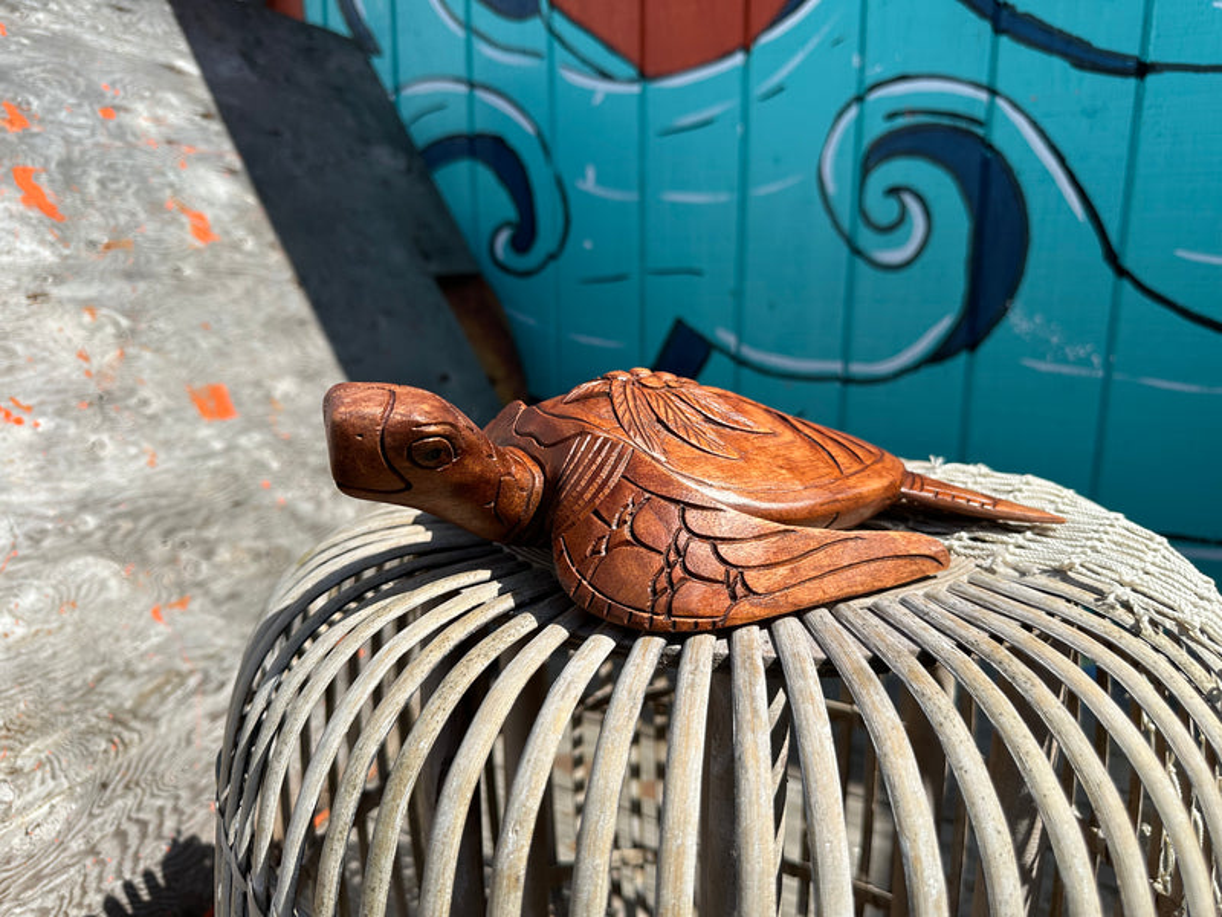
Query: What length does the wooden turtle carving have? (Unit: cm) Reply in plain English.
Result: About 28.0 centimetres, I think.
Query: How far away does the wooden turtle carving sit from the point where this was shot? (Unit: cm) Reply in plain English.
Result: Estimated at 35.4 centimetres.
